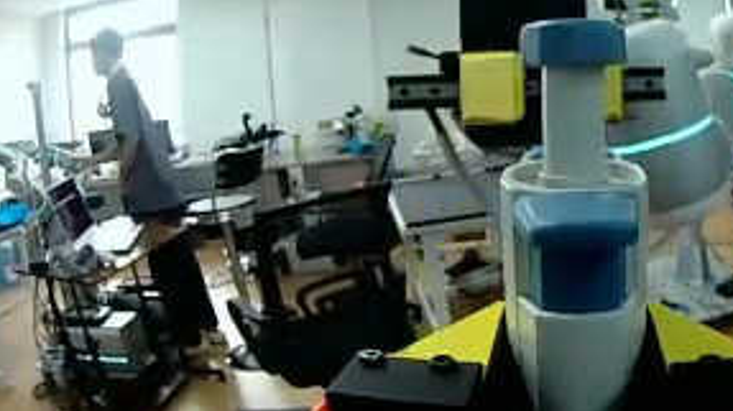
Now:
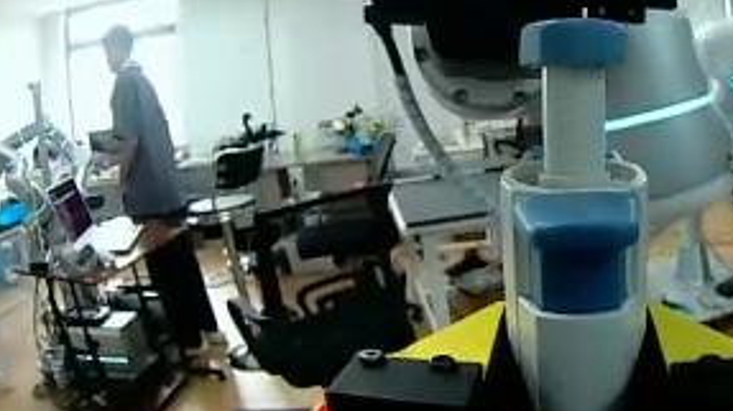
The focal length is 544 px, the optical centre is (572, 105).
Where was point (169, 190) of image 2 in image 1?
[169, 189]
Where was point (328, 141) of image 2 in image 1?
[327, 141]
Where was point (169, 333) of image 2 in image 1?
[169, 332]
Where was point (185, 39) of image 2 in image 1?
[184, 39]
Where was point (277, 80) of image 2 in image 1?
[276, 80]
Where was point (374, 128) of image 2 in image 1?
[373, 128]
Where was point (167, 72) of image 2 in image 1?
[168, 72]
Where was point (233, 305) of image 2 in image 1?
[233, 304]
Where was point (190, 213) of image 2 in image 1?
[190, 212]
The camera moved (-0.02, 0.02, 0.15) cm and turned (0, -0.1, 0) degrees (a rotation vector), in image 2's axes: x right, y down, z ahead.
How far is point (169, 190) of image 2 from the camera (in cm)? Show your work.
Match in image 1: (169, 189)
Lens distortion: too large to triangulate
Depth by eye ≈ 191.9 cm
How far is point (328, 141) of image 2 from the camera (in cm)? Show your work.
Match in image 1: (327, 141)
Lens distortion: too large to triangulate
Depth by eye ≈ 390.1 cm
